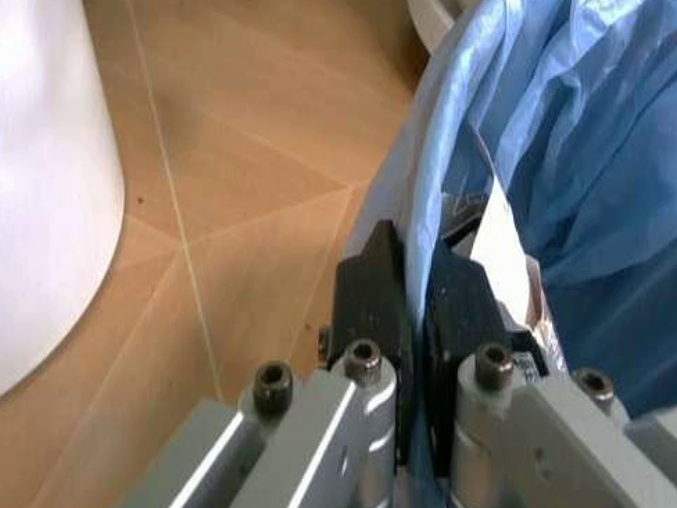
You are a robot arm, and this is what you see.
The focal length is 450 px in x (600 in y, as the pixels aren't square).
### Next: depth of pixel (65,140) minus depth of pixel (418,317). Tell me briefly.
Pixel (65,140) is 23.7 centimeters farther back.

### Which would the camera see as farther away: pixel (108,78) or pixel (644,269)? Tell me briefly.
Probably pixel (108,78).

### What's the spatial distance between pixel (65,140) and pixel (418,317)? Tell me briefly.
That's roughly 33.1 centimeters.

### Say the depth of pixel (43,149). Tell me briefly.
It's roughly 31.9 centimeters from the lens.

